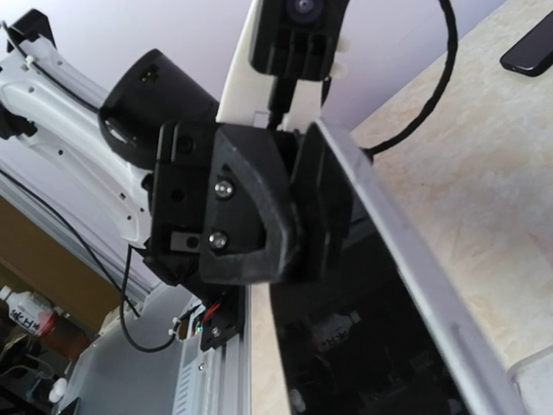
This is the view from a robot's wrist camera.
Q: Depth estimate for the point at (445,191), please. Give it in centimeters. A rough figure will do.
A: It's about 42 centimeters away.
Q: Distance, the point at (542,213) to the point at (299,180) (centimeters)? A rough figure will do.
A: Looks like 27 centimeters.
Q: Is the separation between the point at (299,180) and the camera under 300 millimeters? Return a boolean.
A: True
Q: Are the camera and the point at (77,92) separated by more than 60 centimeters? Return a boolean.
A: False
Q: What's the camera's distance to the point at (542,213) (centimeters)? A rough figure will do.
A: That's 31 centimeters.
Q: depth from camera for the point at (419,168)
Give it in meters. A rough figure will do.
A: 0.48 meters from the camera.
